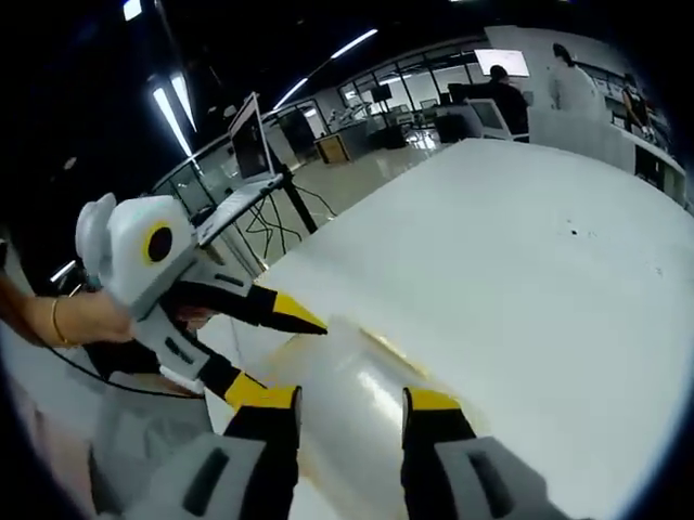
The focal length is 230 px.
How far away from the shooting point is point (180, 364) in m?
0.111

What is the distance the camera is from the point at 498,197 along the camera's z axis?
37.5 cm

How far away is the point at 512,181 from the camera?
402 millimetres

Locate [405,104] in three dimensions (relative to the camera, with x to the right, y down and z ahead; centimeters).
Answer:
(128.2, -394.5, 397.9)

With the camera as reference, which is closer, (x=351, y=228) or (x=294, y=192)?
(x=351, y=228)

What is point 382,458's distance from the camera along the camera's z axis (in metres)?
0.156

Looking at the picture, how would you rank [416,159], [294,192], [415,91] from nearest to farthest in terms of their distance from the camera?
[294,192] < [416,159] < [415,91]

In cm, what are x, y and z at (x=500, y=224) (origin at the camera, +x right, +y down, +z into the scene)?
(25.6, -8.9, 31.7)

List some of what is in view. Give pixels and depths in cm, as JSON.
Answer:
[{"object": "yellow latch", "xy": [382, 347], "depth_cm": 25.0}, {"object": "stand", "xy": [299, 204], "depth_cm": 76.0}, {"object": "container", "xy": [349, 368], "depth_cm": 24.4}]

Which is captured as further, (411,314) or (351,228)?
(351,228)

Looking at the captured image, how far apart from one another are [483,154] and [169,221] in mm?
829

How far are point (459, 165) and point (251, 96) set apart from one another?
610 mm

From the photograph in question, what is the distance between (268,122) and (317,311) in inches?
241.60

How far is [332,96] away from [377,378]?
6805mm

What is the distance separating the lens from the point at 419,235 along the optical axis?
0.379m

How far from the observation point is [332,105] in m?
4.892

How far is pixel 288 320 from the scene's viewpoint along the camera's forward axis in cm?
18.1

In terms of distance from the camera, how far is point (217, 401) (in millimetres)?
265
